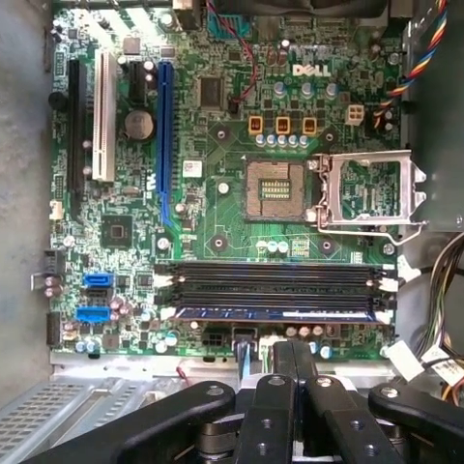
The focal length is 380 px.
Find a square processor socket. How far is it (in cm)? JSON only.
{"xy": [274, 183], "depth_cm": 26.6}
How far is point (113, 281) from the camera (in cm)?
27.0
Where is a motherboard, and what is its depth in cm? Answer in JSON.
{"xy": [204, 125], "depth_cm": 26.7}
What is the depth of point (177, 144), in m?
0.27
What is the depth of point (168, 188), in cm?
26.1
